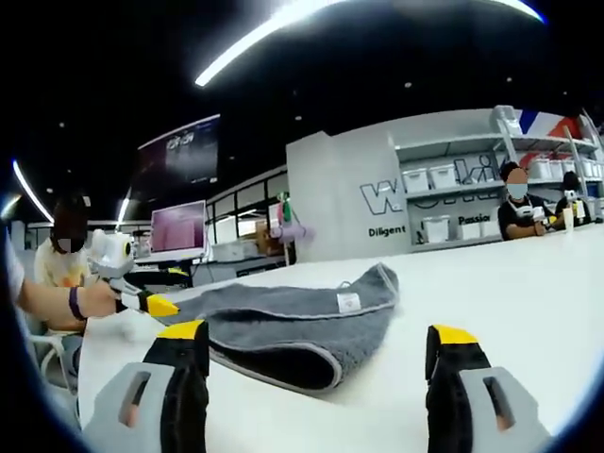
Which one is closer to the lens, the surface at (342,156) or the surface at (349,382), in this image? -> The surface at (349,382)
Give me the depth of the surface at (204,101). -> 1.80 meters
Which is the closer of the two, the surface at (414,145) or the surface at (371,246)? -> The surface at (414,145)
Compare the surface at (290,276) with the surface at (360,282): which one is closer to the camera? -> The surface at (360,282)
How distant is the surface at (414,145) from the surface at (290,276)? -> 2.03 meters
